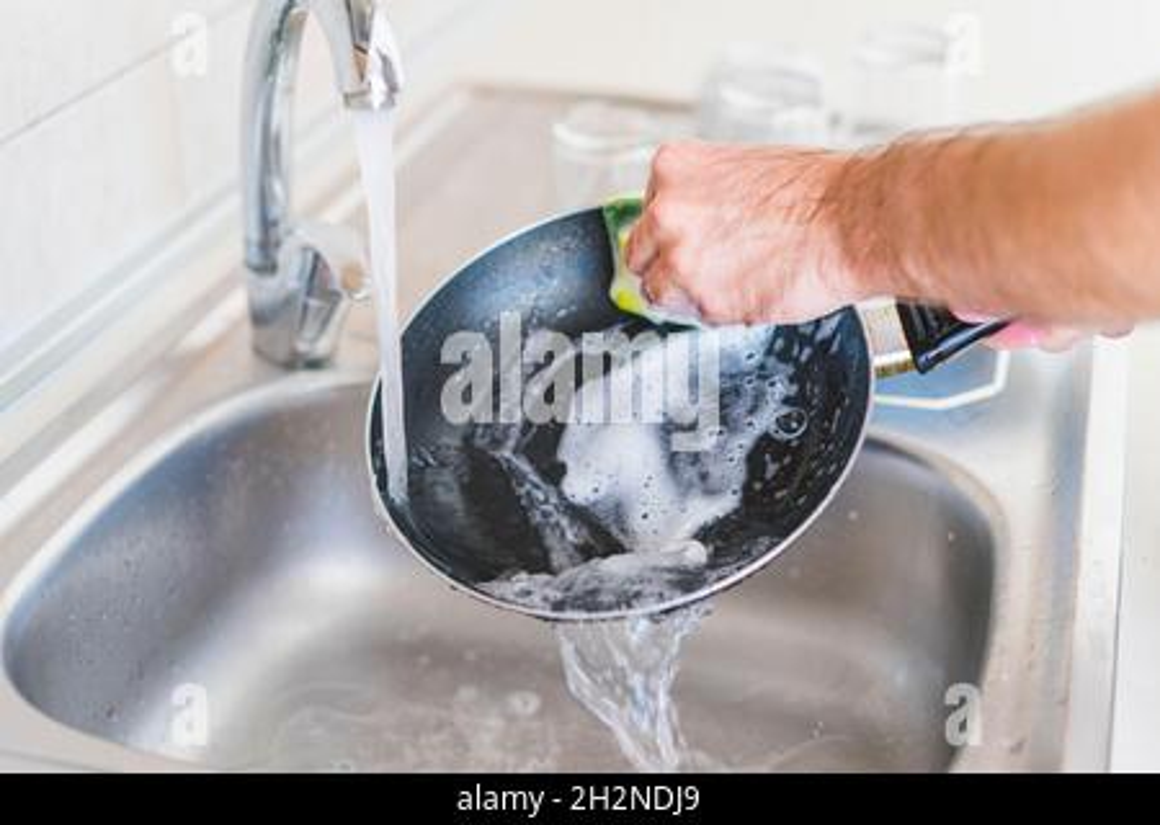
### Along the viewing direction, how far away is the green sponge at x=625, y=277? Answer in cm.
119.1

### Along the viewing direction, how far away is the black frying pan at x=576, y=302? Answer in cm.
120.1

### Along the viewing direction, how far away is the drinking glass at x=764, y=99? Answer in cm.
154.8

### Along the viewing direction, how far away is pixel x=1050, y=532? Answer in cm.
120.7

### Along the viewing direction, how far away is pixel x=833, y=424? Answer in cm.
113.6

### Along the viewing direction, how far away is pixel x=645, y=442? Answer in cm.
120.1

